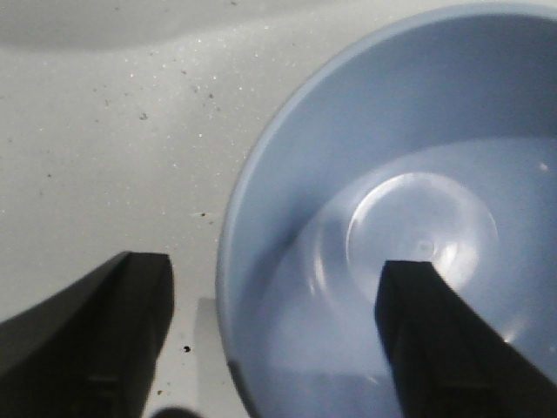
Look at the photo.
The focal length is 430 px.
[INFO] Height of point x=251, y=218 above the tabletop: 4.5 centimeters.
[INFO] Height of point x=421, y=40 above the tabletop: 5.1 centimeters.
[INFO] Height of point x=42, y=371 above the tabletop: 9.3 centimeters.
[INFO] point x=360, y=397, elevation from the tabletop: 2.6 centimeters.
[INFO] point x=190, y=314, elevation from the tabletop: 0.0 centimeters.
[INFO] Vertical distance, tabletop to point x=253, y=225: 4.3 centimeters.
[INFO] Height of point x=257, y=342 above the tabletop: 4.4 centimeters.
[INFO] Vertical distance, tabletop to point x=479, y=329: 7.7 centimeters.
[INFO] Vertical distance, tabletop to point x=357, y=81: 4.5 centimeters.
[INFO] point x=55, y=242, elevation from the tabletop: 0.0 centimeters.
